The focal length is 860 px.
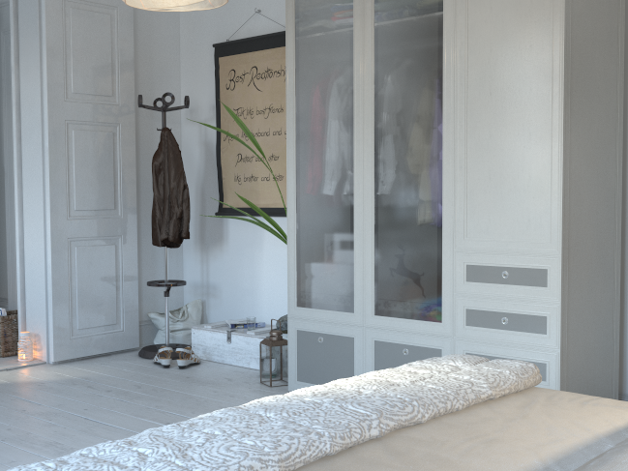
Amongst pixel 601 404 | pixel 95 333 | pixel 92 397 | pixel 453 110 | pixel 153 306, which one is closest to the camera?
pixel 601 404

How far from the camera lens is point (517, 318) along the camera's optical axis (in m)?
3.60

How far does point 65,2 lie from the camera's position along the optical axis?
510 cm

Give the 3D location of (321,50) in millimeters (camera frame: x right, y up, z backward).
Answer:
(59, 1516, -7093)

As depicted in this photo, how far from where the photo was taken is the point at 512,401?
2007 mm

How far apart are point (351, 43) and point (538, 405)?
5510 millimetres

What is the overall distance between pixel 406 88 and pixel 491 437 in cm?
528

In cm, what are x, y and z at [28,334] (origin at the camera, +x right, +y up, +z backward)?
(-176, -61, -515)

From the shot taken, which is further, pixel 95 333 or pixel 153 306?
pixel 153 306

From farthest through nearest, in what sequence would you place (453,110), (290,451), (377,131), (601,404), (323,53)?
1. (323,53)
2. (377,131)
3. (453,110)
4. (601,404)
5. (290,451)

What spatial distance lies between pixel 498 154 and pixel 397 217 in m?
3.20

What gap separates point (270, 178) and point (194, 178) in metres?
0.73

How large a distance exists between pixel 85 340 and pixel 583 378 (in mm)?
2994

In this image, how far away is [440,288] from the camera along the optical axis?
6.53 metres

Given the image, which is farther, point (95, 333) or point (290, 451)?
point (95, 333)

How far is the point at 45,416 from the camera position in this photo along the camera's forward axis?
391 cm

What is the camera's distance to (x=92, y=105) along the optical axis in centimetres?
526

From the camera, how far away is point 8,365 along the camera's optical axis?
5024 mm

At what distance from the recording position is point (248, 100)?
5.48 metres

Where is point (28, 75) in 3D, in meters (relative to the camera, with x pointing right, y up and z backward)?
(-1.75, 0.98, -5.14)

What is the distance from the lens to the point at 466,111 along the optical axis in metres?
3.71

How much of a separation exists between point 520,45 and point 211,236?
2.82 meters
